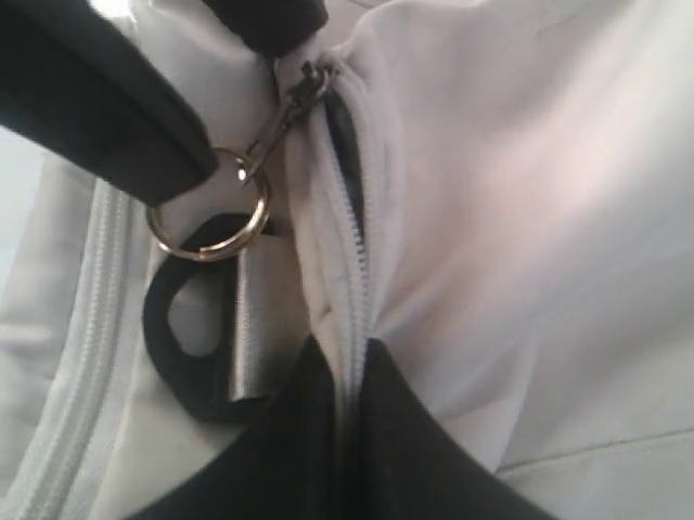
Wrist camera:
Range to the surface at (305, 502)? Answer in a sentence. The distance from the camera to the surface at (305, 502) comes out to 61 mm.
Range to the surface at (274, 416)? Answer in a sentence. The surface at (274, 416) is at a depth of 83 mm.
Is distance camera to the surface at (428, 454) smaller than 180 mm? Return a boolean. True
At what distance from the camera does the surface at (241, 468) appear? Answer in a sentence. Relative to the camera, the surface at (241, 468) sits at a depth of 69 mm.
